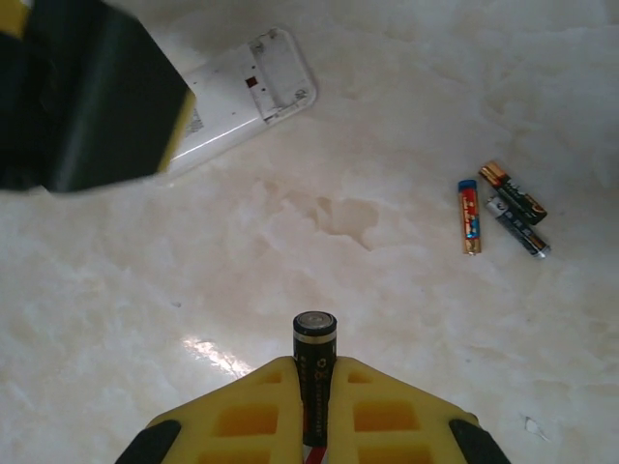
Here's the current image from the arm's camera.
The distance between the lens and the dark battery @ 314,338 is 3 in.
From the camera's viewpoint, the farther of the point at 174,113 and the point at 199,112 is the point at 199,112.
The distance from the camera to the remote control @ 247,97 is 10 in.
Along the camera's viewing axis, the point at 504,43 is 9 in out.
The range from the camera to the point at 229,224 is 10 in.
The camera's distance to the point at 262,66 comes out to 10 in.
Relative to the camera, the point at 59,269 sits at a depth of 11 in.
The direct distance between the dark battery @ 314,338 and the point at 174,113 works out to 4 in.
